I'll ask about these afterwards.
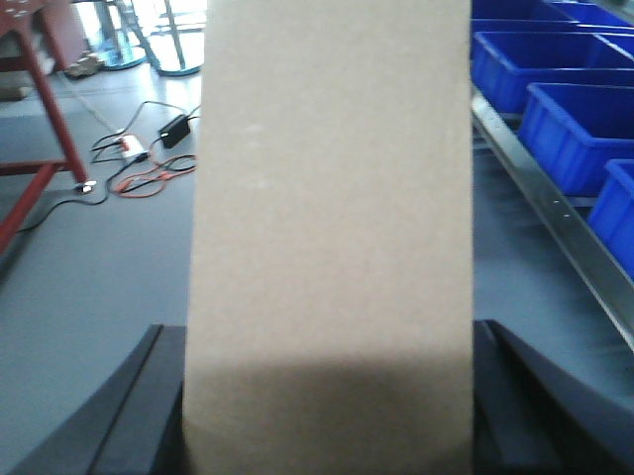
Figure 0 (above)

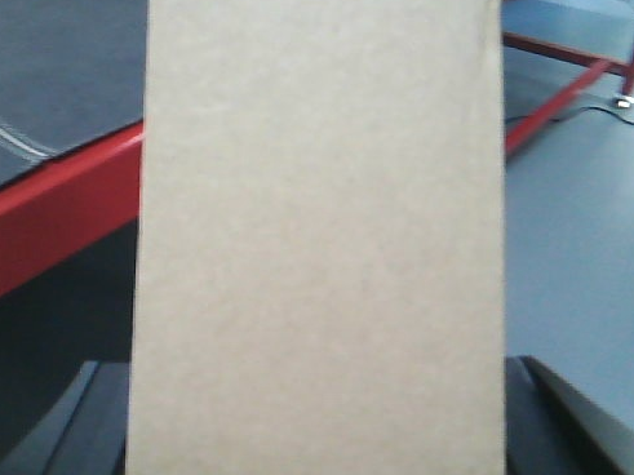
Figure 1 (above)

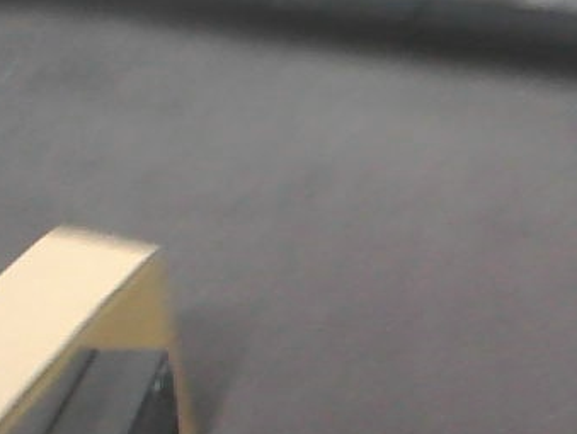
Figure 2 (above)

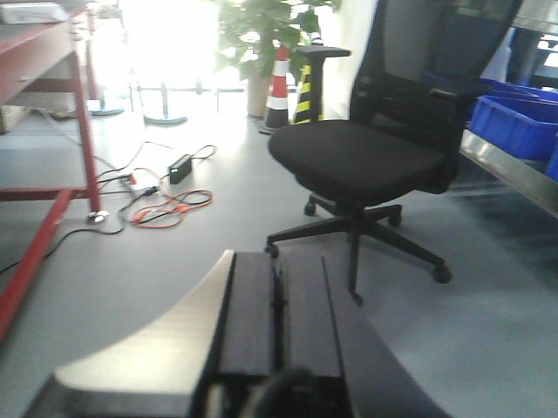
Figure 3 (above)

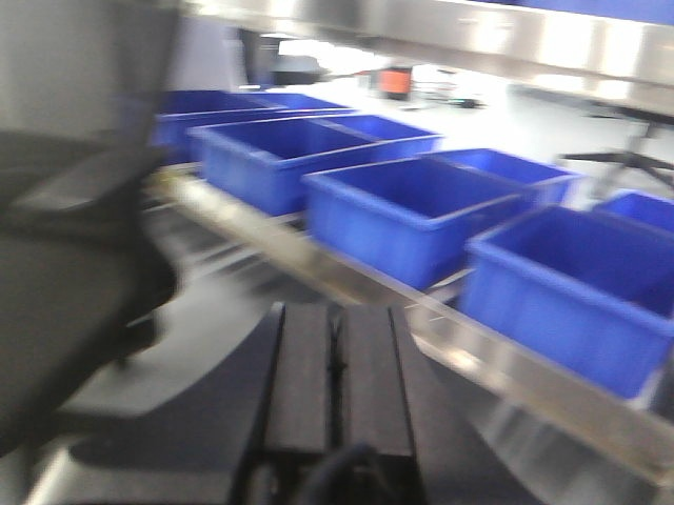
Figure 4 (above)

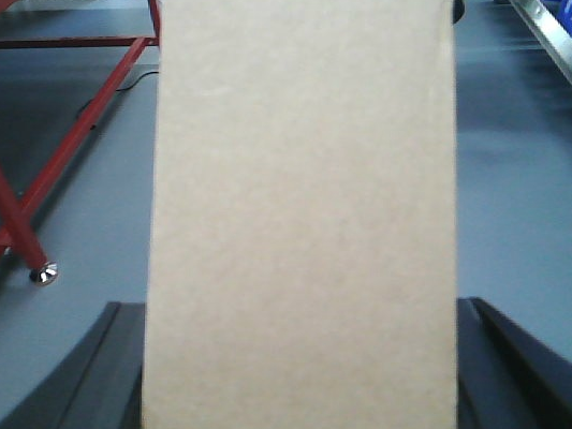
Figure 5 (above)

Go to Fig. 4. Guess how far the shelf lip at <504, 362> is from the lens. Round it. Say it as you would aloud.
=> ninety-six centimetres
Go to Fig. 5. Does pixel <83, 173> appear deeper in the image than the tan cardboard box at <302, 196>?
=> yes
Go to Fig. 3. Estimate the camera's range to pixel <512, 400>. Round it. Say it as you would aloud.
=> one hundred nine centimetres
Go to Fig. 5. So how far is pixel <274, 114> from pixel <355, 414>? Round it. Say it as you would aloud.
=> five centimetres
